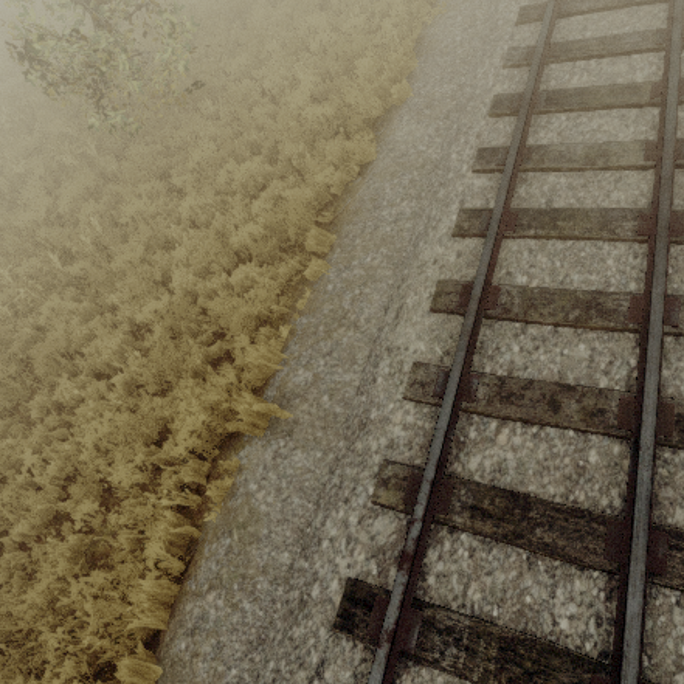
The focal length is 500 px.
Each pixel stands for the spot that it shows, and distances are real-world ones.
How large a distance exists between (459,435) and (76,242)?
23.2ft

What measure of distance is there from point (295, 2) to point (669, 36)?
25.4 ft

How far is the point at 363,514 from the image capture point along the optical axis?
4342 millimetres

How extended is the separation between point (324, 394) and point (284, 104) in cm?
689

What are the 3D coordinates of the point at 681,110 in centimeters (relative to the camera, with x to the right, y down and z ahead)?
(382, -259, 564)

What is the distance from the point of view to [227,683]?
4.09 meters

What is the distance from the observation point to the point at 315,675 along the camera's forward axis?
379 cm

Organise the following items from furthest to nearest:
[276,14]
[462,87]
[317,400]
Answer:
[276,14] > [462,87] > [317,400]

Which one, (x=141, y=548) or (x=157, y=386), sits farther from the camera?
(x=157, y=386)

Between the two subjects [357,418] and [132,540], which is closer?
[357,418]

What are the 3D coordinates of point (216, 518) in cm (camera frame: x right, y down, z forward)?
(-131, 185, 513)

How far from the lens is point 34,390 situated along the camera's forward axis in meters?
7.65

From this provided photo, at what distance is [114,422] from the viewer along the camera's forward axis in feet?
19.3

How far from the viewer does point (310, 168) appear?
7786 millimetres

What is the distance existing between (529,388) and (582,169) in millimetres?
2816

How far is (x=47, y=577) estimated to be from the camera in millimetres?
5435

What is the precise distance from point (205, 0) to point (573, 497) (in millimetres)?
13469

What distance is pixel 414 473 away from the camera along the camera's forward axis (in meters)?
4.32

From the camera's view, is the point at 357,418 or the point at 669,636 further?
the point at 357,418

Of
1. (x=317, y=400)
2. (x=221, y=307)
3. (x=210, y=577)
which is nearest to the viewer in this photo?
(x=210, y=577)

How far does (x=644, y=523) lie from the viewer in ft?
11.3

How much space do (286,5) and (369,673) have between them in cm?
1259

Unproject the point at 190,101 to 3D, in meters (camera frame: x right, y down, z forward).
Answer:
(-3.25, -5.13, 10.77)
